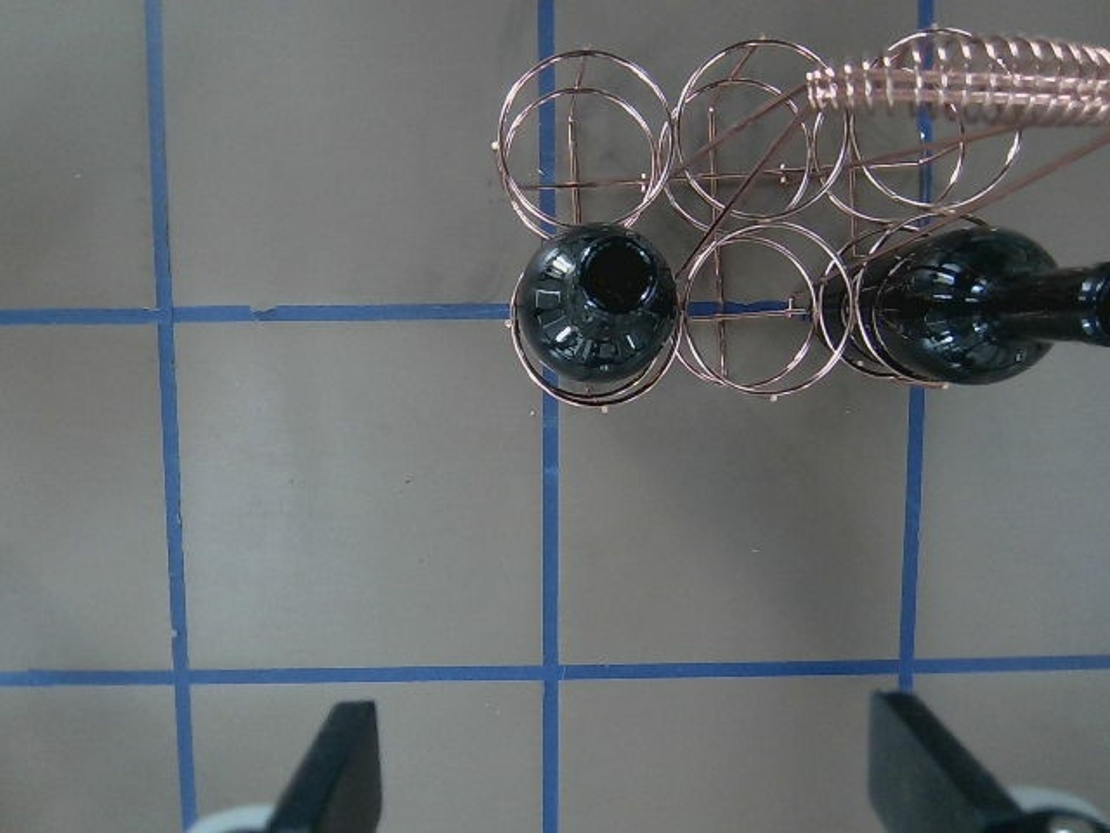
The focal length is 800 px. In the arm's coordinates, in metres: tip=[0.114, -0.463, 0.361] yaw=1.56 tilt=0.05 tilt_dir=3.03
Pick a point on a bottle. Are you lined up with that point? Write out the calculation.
Bottle: pixel (595, 311)
Going straight down, the gripper lands at: (576, 483)
Error right in the picture ≈ 0.001 m
Error up in the picture ≈ 0.089 m
Picture right, in the arm's axes = (cos(yaw), sin(yaw)) = (cos(1.56), sin(1.56)) = (0.011, 1.000)
Picture up, in the arm's axes = (-sin(yaw), cos(yaw)) = (-1.000, 0.011)
Move = error right × picture right + error up × picture up = 0.001 × (0.011, 1.000) + 0.089 × (-1.000, 0.011) = (-0.089, 0.002) m
Goal = tip + move = (0.114, -0.463) + (-0.089, 0.002) = (0.025, -0.461) m
Length of the move = √((-0.089)² + 0.002²) = 0.089 m
Lined up (within 0.02 m)? 0.089 ≥ 0.02, so no
